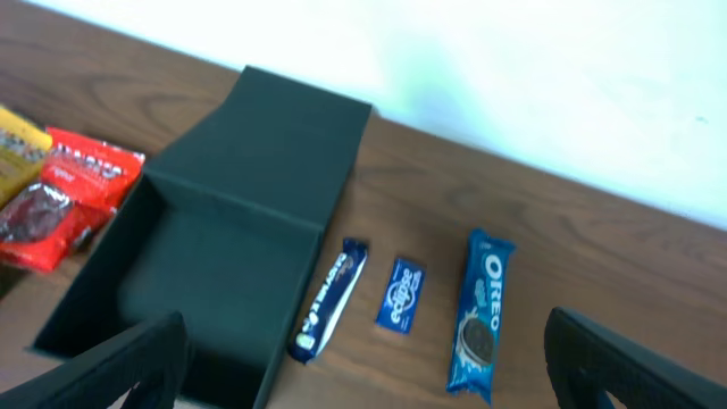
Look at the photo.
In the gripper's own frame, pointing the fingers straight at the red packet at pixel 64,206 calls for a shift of 32.3 cm to the left and 9.7 cm down.
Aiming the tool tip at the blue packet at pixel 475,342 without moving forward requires 12.2 cm to the right and 22.7 cm down.
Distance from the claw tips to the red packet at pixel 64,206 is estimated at 44.2 cm.
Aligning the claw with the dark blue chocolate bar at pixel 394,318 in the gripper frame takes 3.7 cm to the right and 21.6 cm down.
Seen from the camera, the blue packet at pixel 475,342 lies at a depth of 39.2 cm.
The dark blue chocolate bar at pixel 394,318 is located 33.1 cm from the end effector's fingertips.
